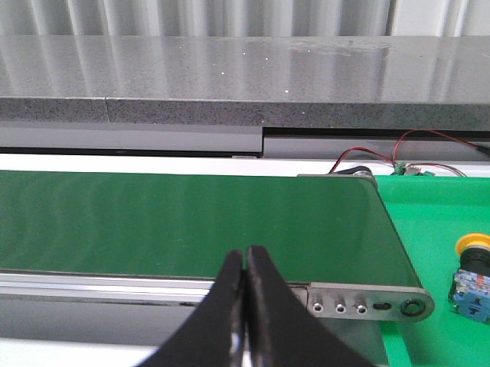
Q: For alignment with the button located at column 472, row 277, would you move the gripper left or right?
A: right
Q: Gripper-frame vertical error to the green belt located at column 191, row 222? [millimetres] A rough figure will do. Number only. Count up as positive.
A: -79
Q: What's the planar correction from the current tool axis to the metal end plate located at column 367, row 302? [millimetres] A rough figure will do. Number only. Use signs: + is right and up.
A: (+79, -97)
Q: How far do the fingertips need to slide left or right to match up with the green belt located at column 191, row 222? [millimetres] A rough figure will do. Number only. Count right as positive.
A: -47
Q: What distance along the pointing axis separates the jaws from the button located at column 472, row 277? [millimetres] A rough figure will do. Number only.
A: 165
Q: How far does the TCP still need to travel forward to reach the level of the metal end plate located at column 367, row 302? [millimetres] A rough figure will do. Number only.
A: 109
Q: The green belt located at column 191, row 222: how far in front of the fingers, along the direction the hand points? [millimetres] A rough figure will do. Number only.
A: 186
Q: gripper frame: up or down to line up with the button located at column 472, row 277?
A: down
